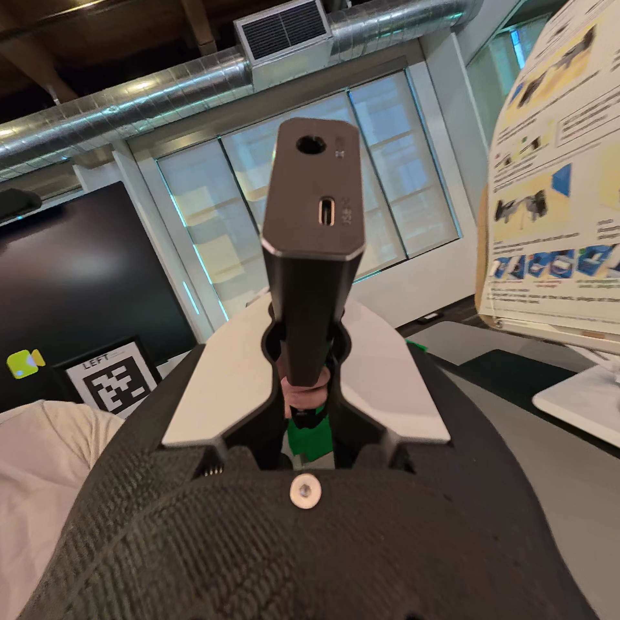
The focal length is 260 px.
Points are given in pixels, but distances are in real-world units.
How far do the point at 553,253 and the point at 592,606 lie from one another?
0.313 meters

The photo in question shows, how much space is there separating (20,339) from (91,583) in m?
1.931

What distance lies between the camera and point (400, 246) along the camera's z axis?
3142 millimetres

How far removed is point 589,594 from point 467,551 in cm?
30.2

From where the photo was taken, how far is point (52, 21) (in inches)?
63.20

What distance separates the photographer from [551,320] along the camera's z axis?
30.1cm

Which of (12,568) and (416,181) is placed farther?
(416,181)

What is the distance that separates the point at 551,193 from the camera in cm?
29.9

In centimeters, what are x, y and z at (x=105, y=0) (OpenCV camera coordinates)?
(-126.9, -192.6, 161.7)

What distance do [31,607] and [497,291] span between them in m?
0.469

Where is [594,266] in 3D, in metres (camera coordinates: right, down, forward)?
(0.286, -0.044, 0.261)

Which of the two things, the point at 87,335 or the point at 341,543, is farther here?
the point at 87,335

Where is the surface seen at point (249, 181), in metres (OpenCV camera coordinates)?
(-0.680, -1.435, 2.907)

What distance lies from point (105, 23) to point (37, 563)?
128.47 inches

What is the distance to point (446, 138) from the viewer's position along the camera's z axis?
9.862ft

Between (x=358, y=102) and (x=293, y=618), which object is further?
(x=358, y=102)

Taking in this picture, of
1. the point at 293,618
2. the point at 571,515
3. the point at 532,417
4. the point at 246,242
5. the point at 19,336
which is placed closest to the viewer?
the point at 293,618

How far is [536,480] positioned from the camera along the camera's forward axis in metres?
0.288

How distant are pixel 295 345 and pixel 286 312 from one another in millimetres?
30

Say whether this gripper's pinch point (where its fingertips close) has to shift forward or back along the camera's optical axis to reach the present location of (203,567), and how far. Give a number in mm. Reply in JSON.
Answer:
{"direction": "back", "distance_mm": 104}

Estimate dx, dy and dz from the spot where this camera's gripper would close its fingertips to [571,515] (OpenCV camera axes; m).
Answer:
(0.250, 0.202, 0.102)

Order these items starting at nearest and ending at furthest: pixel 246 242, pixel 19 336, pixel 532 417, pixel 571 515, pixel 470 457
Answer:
pixel 470 457 → pixel 571 515 → pixel 532 417 → pixel 19 336 → pixel 246 242

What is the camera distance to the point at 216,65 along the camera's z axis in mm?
2029

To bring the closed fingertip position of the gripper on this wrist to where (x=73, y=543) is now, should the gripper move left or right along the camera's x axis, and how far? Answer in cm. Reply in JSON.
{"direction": "left", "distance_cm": 4.1}

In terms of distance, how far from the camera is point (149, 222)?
8.169 ft

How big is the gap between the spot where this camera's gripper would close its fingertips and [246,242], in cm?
300.3

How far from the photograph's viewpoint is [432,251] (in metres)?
3.126
